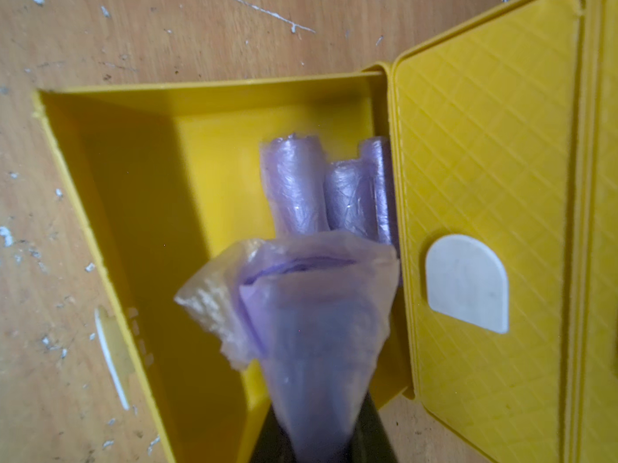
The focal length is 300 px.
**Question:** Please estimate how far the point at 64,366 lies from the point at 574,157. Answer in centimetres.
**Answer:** 22.9cm

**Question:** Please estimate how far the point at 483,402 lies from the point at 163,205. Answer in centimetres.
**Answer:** 18.6cm

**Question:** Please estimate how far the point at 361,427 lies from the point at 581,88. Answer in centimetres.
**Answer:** 10.7cm

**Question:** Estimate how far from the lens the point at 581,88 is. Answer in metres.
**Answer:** 0.084m

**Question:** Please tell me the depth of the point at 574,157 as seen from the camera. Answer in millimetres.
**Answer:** 90mm

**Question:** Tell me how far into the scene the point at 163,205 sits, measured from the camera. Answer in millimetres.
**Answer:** 165mm

